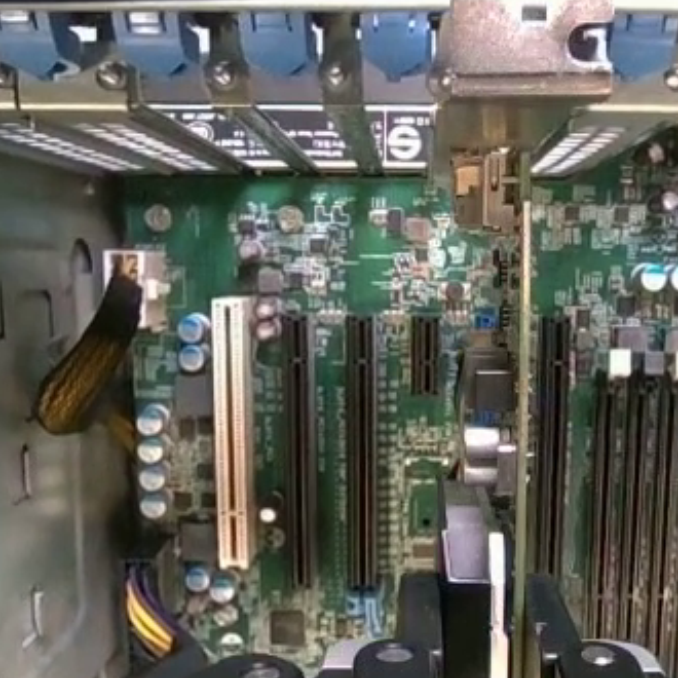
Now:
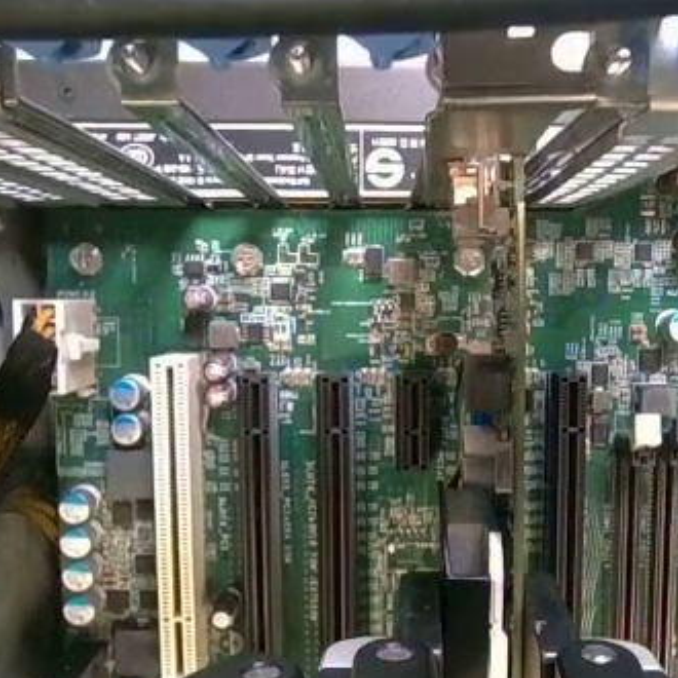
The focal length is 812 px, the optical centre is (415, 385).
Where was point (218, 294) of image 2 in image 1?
[266, 248]
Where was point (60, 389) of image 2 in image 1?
[142, 323]
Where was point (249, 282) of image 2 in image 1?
[292, 238]
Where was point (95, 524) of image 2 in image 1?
[165, 437]
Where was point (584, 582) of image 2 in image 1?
[567, 491]
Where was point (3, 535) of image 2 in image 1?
[94, 442]
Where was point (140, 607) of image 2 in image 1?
[201, 505]
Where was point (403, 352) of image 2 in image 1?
[419, 297]
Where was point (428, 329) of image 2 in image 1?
[439, 278]
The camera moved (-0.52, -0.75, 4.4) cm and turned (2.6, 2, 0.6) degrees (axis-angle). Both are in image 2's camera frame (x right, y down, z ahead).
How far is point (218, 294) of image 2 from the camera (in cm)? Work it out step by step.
Same point in image 1: (266, 248)
Lens distortion: small
With the camera's turn undone = (266, 248) rotated by (-2.6, -2, -0.6) degrees = (236, 287)
Shift in x = 236 − 218 = 18 px
Pixels from centre = 236 − 415 = -179 px
Depth = (focal length × move right − pixels from centre × move ahead) ÷ shift = (812 × (-0.52) − (-179) × 4.4) ÷ 18 = (-422.24 − (-787.6)) ÷ 18 = 365.36 ÷ 18 = 20.3 cm
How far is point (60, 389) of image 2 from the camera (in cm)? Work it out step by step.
Same point in image 1: (142, 323)
Lens distortion: small
With the camera's turn undone = (142, 323) rotated by (-2.6, -2, -0.6) degrees = (110, 362)
Shift in x = 110 − 60 = 50 px
Pixels from centre = 110 − 415 = -305 px
Depth = (focal length × move right − pixels from centre × move ahead) ÷ shift = (812 × (-0.52) − (-305) × 4.4) ÷ 50 = (-422.24 − (-1342)) ÷ 50 = 919.76 ÷ 50 = 18.4 cm
